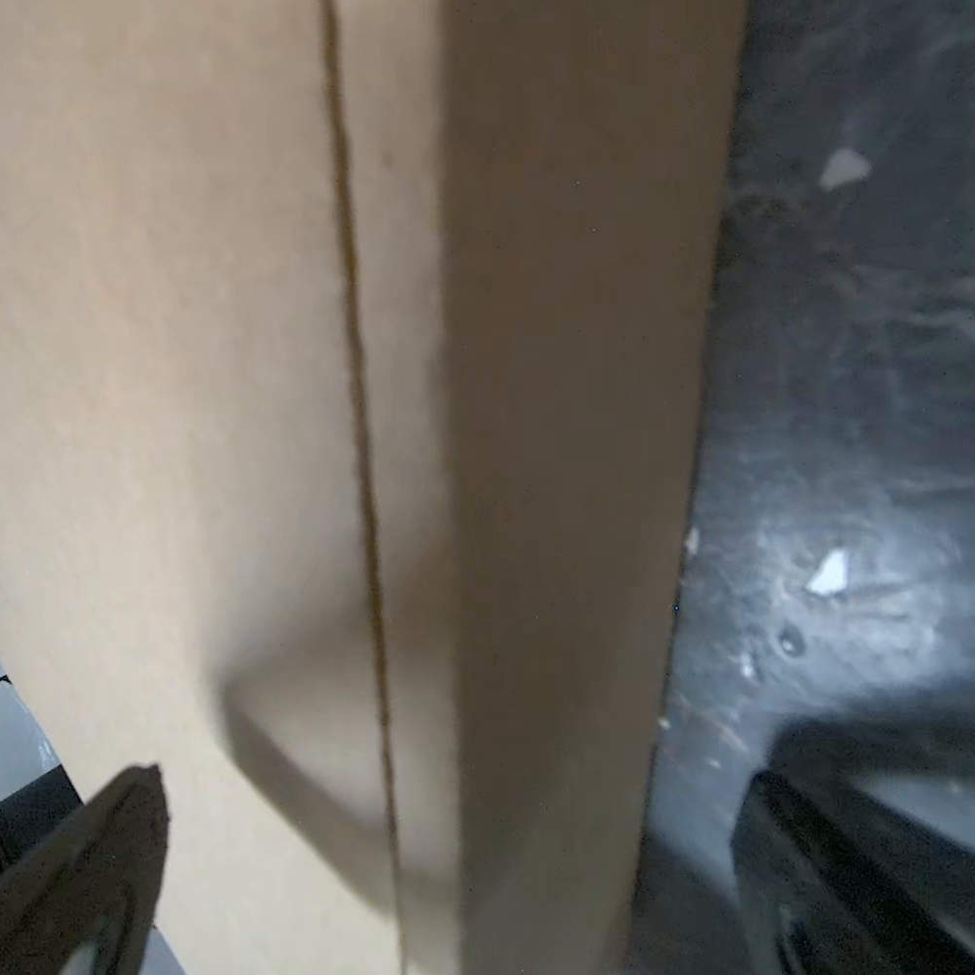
does the cardboard located at (272, 121) fall within 4.2 centimetres of gripper tips
Answer: no
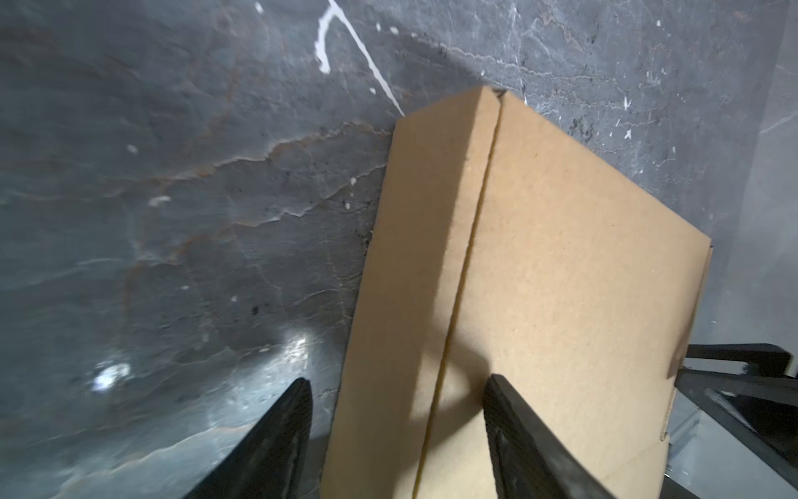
does the box located at (533, 274) fall within 5 centimetres of gripper tips
Answer: no
